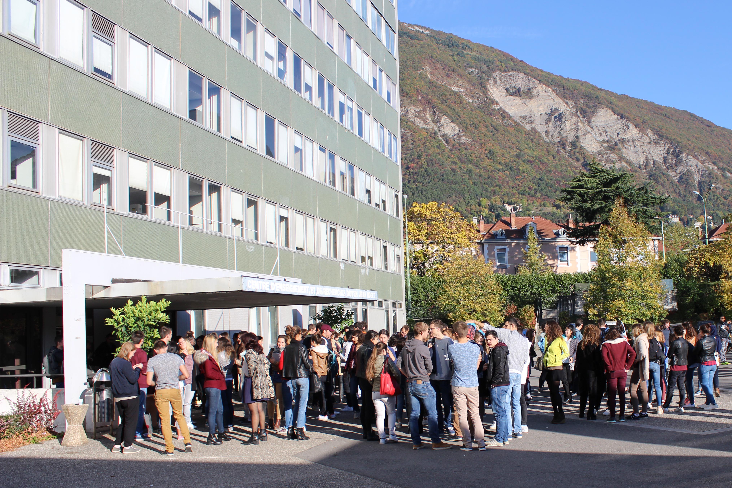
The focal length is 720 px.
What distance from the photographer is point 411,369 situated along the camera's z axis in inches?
423

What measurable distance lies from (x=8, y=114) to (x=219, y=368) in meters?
7.10

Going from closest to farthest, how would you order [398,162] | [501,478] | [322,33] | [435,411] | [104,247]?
[501,478], [435,411], [104,247], [322,33], [398,162]

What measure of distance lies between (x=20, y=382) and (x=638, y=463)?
36.8 feet

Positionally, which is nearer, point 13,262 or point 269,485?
point 269,485

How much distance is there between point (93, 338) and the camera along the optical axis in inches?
695

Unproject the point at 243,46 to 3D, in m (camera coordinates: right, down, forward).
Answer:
(-3.98, -6.42, 23.39)

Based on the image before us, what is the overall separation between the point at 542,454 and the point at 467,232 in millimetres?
62746

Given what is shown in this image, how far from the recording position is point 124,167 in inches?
685

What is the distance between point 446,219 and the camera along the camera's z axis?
71938 mm

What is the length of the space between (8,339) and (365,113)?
22860 millimetres

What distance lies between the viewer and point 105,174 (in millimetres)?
16828

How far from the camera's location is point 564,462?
9.21m

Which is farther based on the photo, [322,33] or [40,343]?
[322,33]

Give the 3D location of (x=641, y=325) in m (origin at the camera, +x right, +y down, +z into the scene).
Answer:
(5.21, 1.53, 13.58)

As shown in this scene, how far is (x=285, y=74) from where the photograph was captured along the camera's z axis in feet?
86.8

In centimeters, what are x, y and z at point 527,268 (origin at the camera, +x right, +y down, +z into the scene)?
(1767, 271, 7881)

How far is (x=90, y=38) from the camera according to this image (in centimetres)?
1647

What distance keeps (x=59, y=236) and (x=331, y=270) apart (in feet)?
50.9

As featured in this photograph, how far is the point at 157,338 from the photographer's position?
12797 millimetres

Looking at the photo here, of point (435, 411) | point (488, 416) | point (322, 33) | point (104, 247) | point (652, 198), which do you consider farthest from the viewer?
point (652, 198)

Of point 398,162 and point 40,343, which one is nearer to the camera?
point 40,343

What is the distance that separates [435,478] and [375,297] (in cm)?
1187
